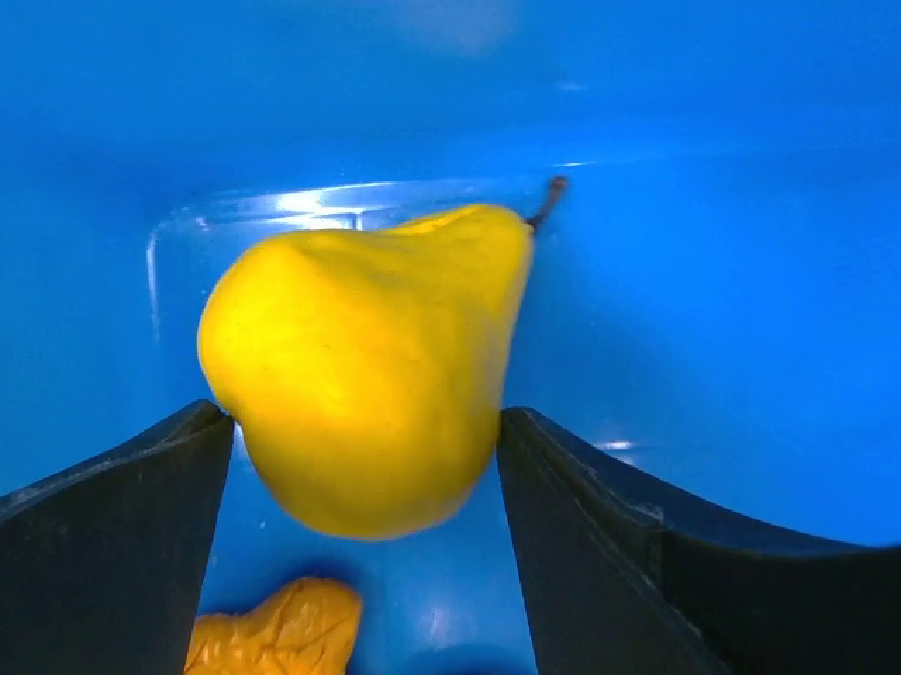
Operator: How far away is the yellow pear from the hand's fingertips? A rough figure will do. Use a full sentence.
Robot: The yellow pear lies roughly 40 mm from the fingertips.
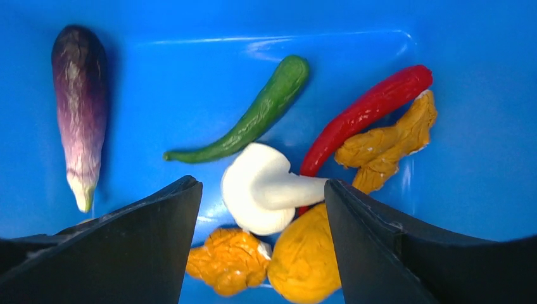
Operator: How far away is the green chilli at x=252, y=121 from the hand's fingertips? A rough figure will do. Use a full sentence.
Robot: The green chilli at x=252, y=121 lies roughly 95 mm from the fingertips.
